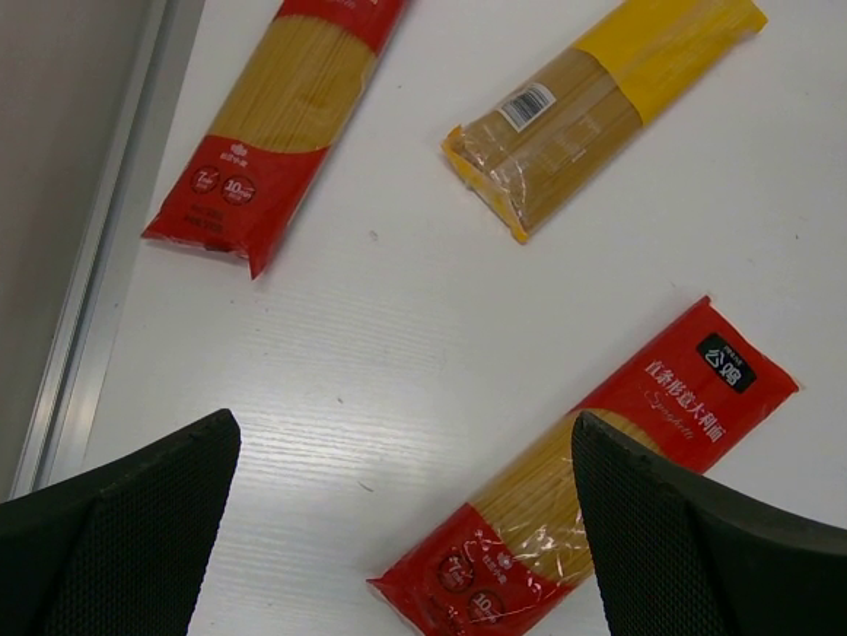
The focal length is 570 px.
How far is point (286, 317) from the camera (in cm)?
37.8
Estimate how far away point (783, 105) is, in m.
0.444
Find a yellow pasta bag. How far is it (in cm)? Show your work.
Location: (538, 146)
Edge pixels: (569, 48), (642, 129)
Size in pixels = sqrt((642 - 569)**2 + (129 - 48)**2) = 109 px
True size ~ 7.8 cm
Distance from the camera = focal length * true size / size in pixels = 570 * 7.8 / 109 = 40.8 cm
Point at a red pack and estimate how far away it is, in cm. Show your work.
Location: (244, 183)
Edge pixels: (232, 93), (329, 150)
Size in pixels = sqrt((329 - 232)**2 + (150 - 93)**2) = 113 px
True size ~ 7.3 cm
Distance from the camera = focal length * true size / size in pixels = 570 * 7.3 / 113 = 36.8 cm
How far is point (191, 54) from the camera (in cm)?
41.4
